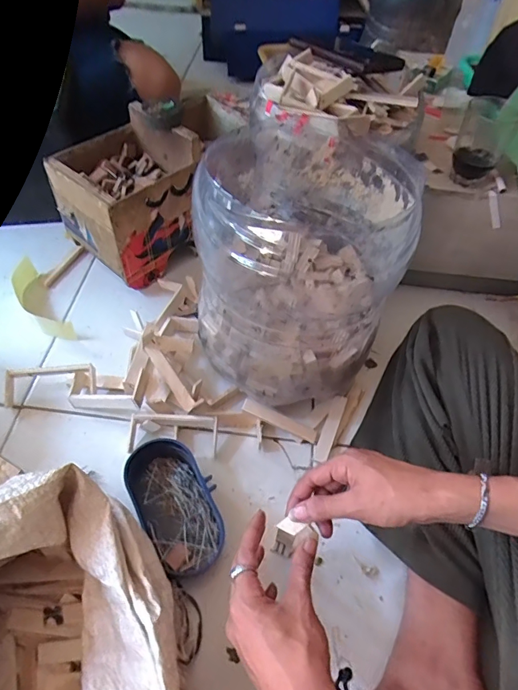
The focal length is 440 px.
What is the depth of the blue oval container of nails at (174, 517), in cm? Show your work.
Endpoints: (146, 441), (205, 572)
True span: about 16.9 cm
Apparent span = sqrt((205 - 146)^2 + (572 - 441)^2) = 144 px
Distance = focal length * true span / apparent span = 440 * 16.9 / 144 = 51.6 cm
